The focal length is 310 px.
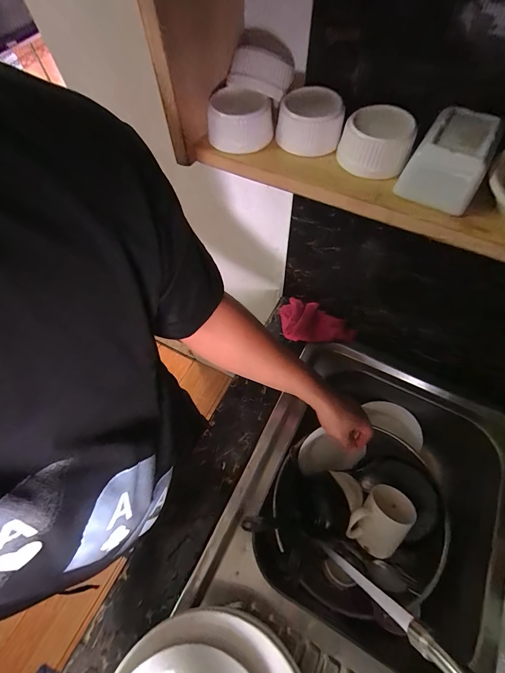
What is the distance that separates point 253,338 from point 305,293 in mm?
215

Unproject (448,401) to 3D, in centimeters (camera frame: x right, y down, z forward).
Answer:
(35.0, 11.7, 54.8)

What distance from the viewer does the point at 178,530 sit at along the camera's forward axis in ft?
1.569

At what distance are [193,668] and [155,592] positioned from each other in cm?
11.6

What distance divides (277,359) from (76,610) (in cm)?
123.5

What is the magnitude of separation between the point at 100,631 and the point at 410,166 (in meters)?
0.670

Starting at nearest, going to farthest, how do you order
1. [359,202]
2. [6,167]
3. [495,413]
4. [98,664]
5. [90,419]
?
[6,167]
[90,419]
[359,202]
[98,664]
[495,413]

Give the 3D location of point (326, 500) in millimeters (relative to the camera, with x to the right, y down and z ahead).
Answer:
(132, 294, 550)

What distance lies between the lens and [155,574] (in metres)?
0.448

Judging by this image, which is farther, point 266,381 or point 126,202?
point 266,381

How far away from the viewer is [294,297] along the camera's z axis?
63.0cm

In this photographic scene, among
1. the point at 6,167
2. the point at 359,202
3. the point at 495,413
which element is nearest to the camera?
the point at 6,167

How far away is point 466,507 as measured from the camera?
1.729 feet

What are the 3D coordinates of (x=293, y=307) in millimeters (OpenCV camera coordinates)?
(82, -57, 615)

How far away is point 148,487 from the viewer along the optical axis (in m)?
0.338

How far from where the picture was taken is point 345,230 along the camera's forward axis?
1.448 ft

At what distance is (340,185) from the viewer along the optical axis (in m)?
0.296

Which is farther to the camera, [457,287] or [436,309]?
[436,309]

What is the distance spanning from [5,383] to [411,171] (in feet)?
1.159

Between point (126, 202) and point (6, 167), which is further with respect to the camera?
point (126, 202)

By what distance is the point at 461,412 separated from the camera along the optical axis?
1.769 ft

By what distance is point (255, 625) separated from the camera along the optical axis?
1.224 ft

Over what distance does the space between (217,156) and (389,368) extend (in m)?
0.463
